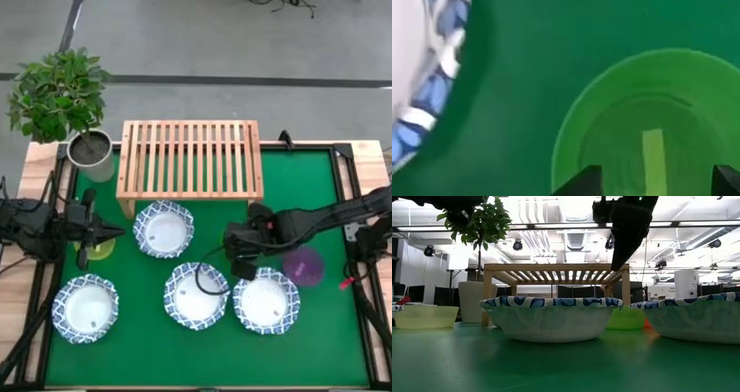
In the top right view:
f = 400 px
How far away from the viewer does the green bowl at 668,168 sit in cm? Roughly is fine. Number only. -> 23
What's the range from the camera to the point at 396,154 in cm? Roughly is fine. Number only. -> 18
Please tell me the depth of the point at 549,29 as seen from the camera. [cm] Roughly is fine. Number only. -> 23
